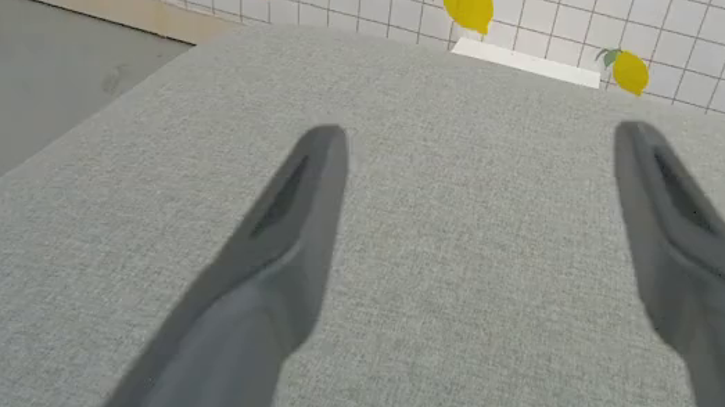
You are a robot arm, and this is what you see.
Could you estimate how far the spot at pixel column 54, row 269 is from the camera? 30.6 cm.
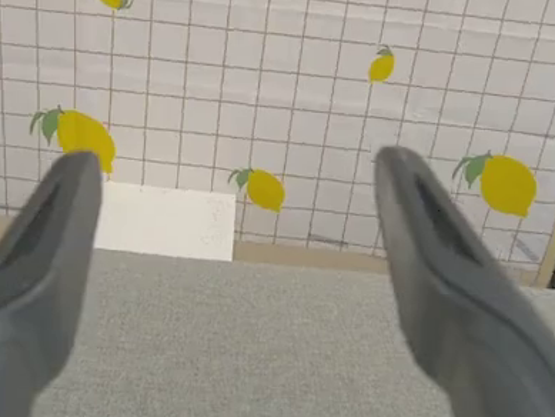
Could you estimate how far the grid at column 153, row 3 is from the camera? 86.1 cm.
